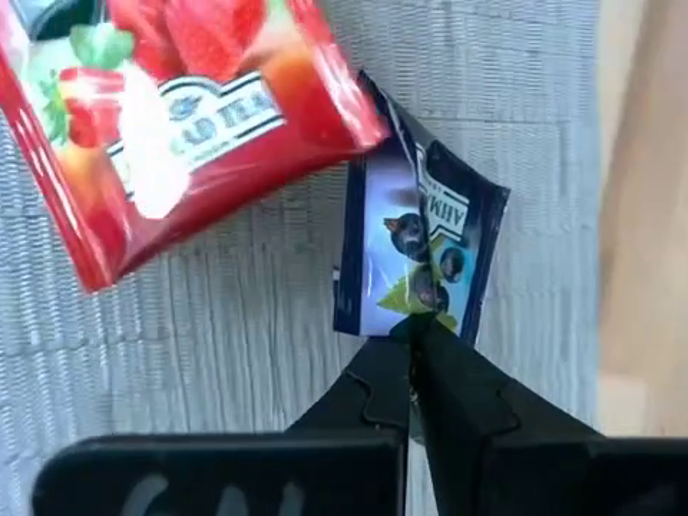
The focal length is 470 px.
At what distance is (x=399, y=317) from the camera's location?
0.10 metres

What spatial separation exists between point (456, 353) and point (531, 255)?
7.1 centimetres

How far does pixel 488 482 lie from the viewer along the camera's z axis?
5.8cm

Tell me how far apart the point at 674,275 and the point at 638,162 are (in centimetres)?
4.5

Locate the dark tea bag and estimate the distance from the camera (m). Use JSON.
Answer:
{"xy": [417, 245], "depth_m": 0.096}

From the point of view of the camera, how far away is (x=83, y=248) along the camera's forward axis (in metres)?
0.08

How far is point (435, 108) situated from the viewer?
0.13 metres

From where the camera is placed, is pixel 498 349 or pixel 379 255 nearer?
pixel 379 255

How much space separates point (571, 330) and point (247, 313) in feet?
0.34

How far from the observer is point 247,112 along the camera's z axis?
0.08m

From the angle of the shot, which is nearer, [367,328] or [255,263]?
[367,328]

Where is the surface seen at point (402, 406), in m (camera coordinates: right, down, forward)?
(0.008, 0.021, 0.064)

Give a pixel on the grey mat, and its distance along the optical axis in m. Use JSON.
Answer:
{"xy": [204, 374], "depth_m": 0.116}

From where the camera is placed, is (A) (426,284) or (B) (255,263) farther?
(B) (255,263)

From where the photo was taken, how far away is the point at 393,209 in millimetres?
96

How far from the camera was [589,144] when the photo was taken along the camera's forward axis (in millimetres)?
144

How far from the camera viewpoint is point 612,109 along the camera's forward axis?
0.14 meters

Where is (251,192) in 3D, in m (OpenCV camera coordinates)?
(-0.016, -0.011, 0.083)

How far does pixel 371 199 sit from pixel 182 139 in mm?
37
